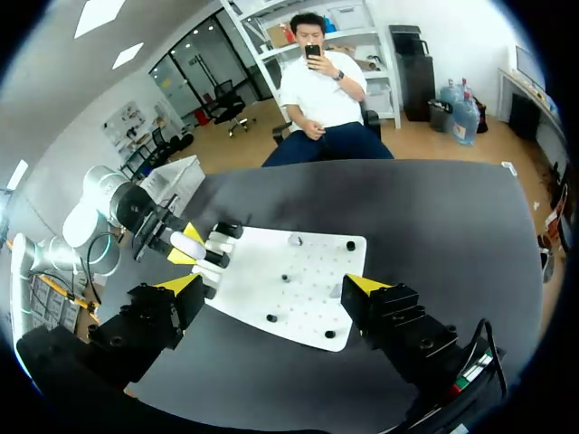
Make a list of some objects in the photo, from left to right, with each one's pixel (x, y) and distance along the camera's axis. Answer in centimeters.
1. black office chair: [228, 105], 262.5 cm
2. white perforated board: [280, 283], 26.0 cm
3. black office chair: [371, 118], 75.7 cm
4. white plastic bin: [377, 99], 142.2 cm
5. white metal shelf: [377, 74], 118.3 cm

